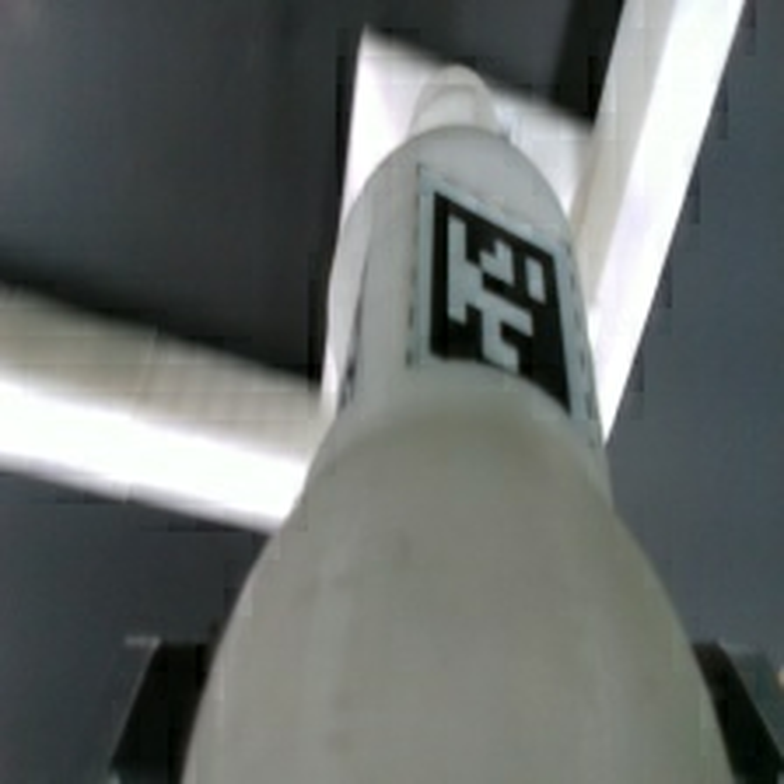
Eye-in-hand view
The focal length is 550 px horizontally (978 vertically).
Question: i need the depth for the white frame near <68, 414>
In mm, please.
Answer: 190 mm, roughly.

